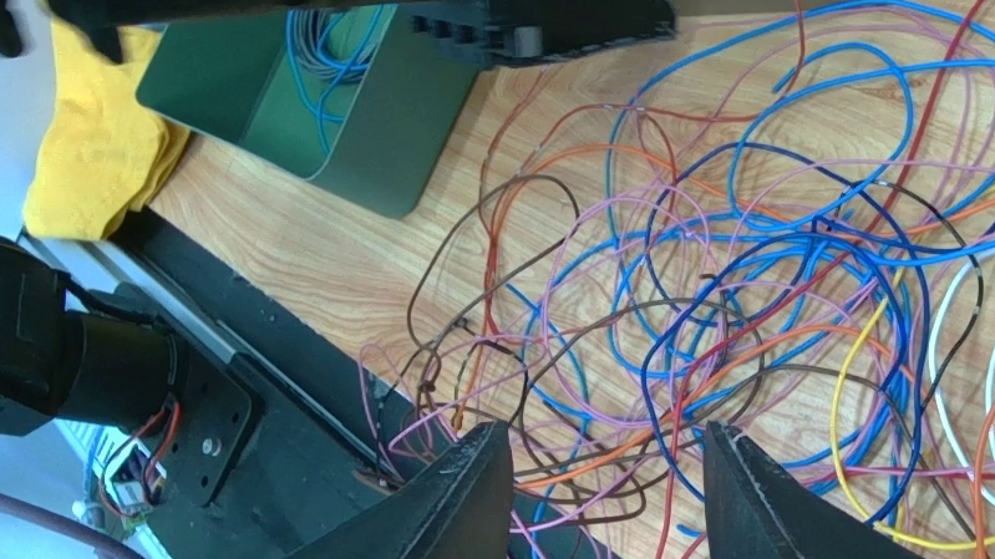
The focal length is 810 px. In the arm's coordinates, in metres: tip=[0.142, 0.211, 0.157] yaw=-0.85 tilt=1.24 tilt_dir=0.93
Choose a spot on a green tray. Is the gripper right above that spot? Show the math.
Green tray: at (381, 141)
Going straight down, the gripper lands at: (833, 511)
Offset right in the picture: about -0.191 m
Offset up in the picture: about 0.184 m
Picture right, in the arm's axes = (cos(yaw), sin(yaw)) = (cos(-0.85), sin(-0.85)) = (0.660, -0.751)
Picture up, in the arm's axes = (-sin(yaw), cos(yaw)) = (0.751, 0.660)
Move = offset right * picture right + offset up * picture up = -0.191 * (0.660, -0.751) + 0.184 * (0.751, 0.660) = (0.012, 0.265) m
Goal = tip + move = (0.142, 0.211) + (0.012, 0.265) = (0.154, 0.476) m
Distance to move = sqrt(0.012^2 + 0.265^2) = 0.265 m
Lined up (within 0.02 m)? 0.265 >= 0.02, so no
